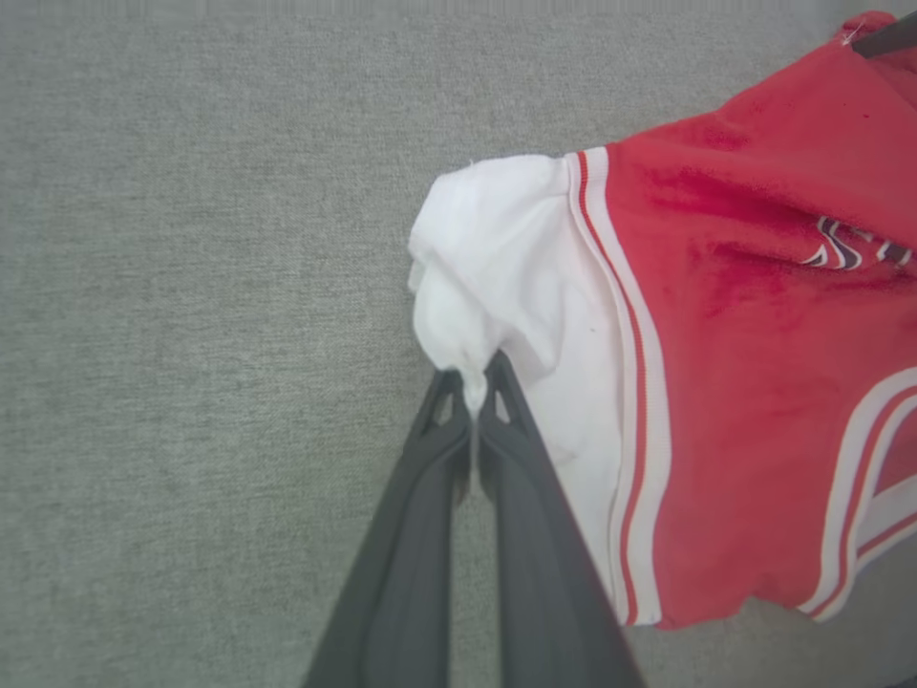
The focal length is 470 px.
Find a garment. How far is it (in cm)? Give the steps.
Pixel: (743, 314)
Edges: (709, 112), (878, 556)
Apparent size = sqrt((878 - 709)^2 + (556 - 112)^2) = 475 px
Real size ≈ 19.6 cm
Depth = focal length * real size / apparent size = 470 * 19.6 / 475 = 19.4 cm
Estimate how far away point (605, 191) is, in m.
0.18
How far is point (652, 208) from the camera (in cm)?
18.2
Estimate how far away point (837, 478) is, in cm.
16.6
